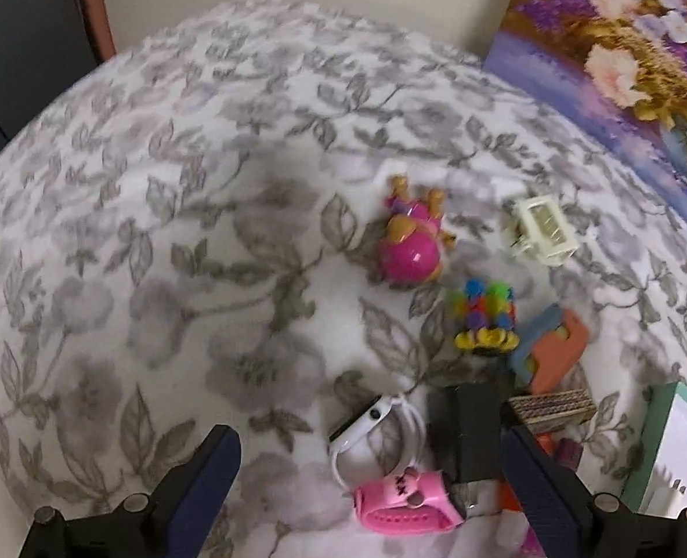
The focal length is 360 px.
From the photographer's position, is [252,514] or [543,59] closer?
[252,514]

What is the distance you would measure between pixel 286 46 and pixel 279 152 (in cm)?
22.6

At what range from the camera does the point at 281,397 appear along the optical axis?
0.196 metres

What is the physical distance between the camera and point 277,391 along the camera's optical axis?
0.198 m

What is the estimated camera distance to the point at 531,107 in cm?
35.5

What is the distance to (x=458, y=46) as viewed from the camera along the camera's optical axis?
1.385 ft

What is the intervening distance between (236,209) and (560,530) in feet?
0.868

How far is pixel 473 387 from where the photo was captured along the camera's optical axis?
6.41 inches

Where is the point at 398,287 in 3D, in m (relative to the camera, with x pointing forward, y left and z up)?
(0.232, -0.036, -0.005)

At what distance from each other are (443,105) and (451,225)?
16.5 cm

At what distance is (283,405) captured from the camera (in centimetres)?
19.4

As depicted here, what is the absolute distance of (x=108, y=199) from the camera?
0.263m

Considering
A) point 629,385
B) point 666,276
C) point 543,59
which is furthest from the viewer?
point 543,59

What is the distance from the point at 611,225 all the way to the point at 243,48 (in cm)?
47.3

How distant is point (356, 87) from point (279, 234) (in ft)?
0.674

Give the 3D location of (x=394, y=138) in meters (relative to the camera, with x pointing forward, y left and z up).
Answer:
(0.302, -0.043, 0.128)

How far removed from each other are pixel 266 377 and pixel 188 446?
64mm

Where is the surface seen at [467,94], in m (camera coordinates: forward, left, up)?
(0.351, -0.134, 0.215)

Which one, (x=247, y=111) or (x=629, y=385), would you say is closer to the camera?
(x=629, y=385)

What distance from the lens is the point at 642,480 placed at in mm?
150

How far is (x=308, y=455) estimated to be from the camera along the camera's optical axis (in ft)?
0.595

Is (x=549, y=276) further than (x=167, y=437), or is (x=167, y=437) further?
(x=549, y=276)

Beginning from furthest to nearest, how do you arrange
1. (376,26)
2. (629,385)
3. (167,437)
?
(376,26) > (629,385) > (167,437)
